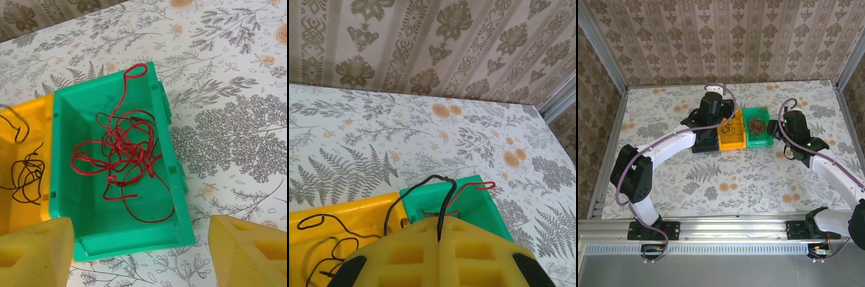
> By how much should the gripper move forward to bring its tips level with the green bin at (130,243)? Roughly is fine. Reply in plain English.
Ignoring sideways offset, the green bin at (130,243) is ahead of the fingertips along the gripper's axis by 10 cm.
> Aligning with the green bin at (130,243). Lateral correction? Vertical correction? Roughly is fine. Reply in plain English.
To center the green bin at (130,243) on the tool axis, the gripper moves 1 cm to the left and 12 cm down.
